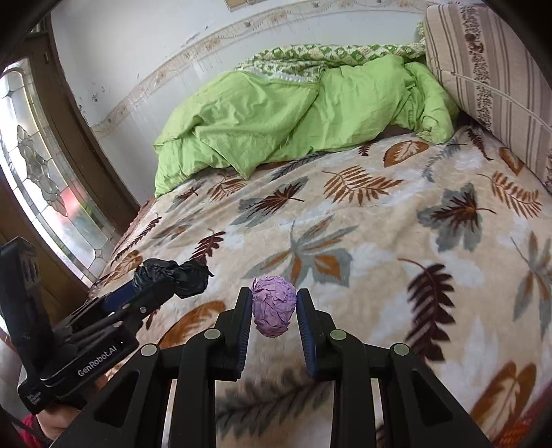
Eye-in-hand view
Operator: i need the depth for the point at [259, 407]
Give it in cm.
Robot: 15.9 cm
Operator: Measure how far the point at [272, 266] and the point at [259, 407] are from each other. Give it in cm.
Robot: 19.5 cm
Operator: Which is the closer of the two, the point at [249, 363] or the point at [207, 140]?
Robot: The point at [249, 363]
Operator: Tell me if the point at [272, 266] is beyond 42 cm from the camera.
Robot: No
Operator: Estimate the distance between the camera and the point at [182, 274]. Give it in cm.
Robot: 16.8 cm
